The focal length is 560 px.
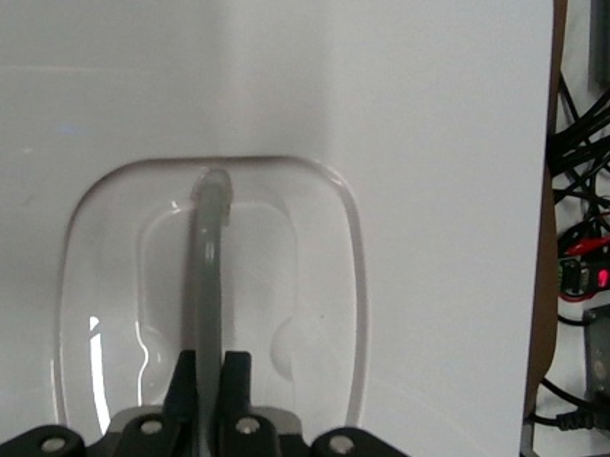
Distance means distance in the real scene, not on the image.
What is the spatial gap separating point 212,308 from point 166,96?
60mm

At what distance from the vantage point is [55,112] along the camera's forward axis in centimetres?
14.5

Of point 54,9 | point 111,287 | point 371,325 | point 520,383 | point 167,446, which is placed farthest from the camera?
point 520,383

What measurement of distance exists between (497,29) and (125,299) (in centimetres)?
14.1

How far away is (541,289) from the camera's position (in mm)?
503

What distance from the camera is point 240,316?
0.176 m

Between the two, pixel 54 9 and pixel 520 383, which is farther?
pixel 520 383

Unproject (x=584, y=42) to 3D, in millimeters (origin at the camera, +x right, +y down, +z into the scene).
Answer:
(234, -157, 487)

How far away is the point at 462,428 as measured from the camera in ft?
0.685

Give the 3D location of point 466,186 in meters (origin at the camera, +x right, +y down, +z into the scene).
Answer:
(0.052, -0.014, 0.187)

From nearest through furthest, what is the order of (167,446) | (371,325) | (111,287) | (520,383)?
(167,446), (111,287), (371,325), (520,383)

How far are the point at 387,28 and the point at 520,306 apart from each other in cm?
10.7

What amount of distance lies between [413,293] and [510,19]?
9.2 cm

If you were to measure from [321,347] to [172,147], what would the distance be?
0.080 meters

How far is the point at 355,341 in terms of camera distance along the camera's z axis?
188 mm

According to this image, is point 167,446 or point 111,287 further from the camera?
point 111,287

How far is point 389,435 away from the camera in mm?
201

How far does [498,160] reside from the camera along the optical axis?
0.189 metres

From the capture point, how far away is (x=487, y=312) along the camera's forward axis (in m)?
0.201

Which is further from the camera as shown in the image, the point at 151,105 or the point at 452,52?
the point at 452,52

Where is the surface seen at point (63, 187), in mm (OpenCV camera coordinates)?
(-67, -11, 150)

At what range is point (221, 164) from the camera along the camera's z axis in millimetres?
163

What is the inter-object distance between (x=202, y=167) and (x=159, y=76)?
0.094 feet
